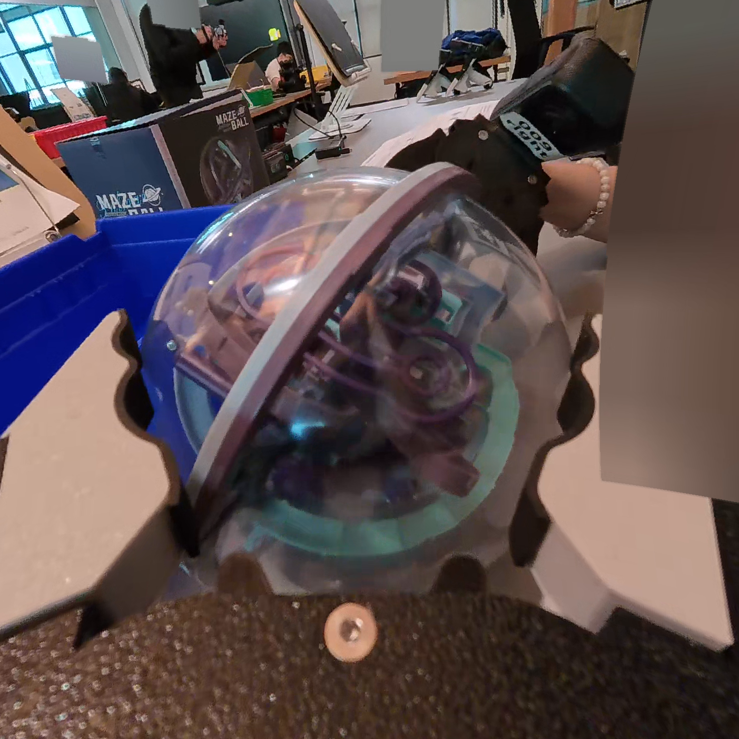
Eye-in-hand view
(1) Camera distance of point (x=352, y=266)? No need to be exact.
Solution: 10 centimeters
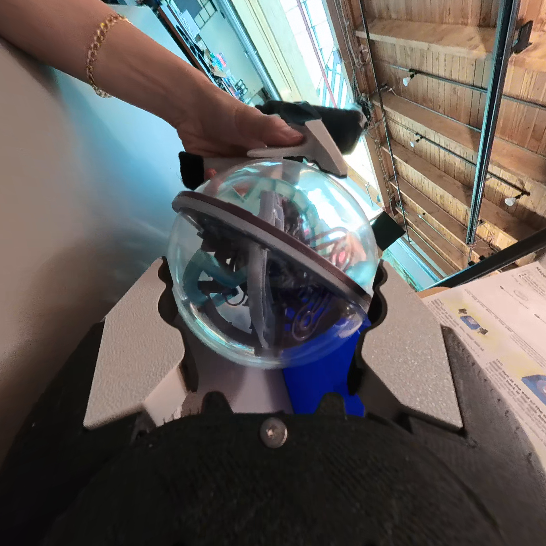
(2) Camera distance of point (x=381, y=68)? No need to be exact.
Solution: 456 centimeters
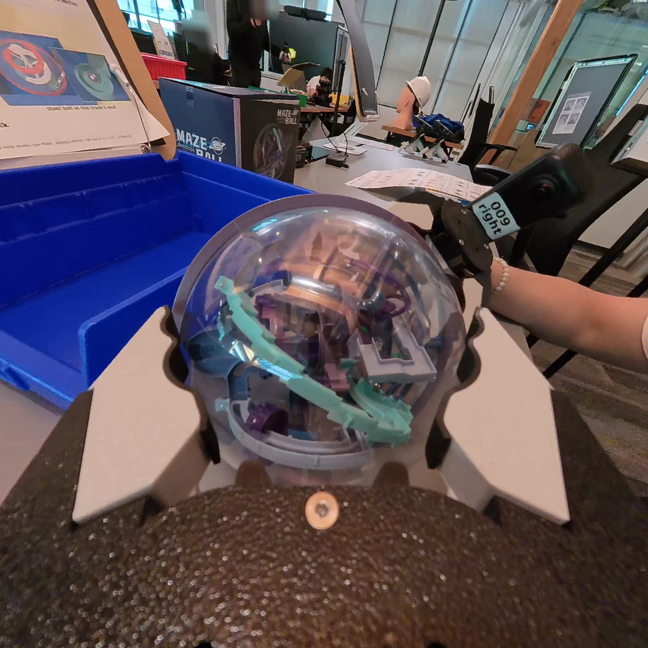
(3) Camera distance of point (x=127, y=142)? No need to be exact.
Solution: 31 centimeters
